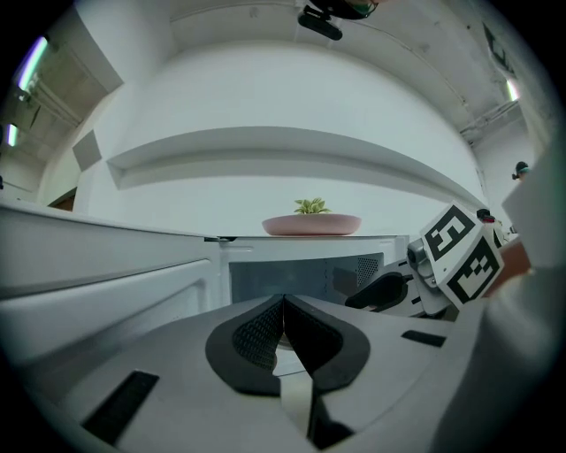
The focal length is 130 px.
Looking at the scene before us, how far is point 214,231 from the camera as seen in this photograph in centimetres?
58.6

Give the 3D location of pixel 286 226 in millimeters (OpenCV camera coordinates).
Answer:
(7, -2, 252)

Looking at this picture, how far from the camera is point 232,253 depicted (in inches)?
6.54

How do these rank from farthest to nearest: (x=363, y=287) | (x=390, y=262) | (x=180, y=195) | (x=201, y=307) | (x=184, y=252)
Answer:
(x=180, y=195)
(x=390, y=262)
(x=363, y=287)
(x=201, y=307)
(x=184, y=252)

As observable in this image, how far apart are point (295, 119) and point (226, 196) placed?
1.594 feet

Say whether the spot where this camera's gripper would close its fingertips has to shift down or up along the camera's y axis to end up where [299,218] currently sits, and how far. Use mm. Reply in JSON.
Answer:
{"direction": "up", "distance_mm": 67}

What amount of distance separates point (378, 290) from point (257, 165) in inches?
26.85

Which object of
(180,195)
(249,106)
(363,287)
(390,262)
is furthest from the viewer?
(180,195)

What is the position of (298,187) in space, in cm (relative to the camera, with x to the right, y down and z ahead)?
(8.1, -19.9, 64.7)

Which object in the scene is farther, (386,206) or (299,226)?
(386,206)

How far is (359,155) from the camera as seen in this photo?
65.8cm

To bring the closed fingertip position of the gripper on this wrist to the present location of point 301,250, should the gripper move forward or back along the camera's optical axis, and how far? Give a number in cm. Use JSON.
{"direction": "forward", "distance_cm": 7.7}

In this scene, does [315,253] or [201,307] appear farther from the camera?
[315,253]

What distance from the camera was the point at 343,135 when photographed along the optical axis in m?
0.525

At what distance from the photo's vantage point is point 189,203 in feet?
1.920

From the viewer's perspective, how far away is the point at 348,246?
20.7cm

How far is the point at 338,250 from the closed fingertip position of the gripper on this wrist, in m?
0.124

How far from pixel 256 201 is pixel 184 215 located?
0.374 meters

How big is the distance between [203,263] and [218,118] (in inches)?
26.81

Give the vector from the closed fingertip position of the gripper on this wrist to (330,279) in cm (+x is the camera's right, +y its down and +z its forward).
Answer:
(15.3, 12.2, 30.8)

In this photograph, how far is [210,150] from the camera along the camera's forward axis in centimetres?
61.0

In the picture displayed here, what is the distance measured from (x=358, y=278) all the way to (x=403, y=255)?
0.388ft

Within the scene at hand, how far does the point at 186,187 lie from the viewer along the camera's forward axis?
590 millimetres

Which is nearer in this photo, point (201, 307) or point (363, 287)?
point (201, 307)

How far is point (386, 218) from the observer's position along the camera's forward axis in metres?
0.689

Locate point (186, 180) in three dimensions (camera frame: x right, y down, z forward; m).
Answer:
(-0.504, -0.247, 0.593)

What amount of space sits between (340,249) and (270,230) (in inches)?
5.87
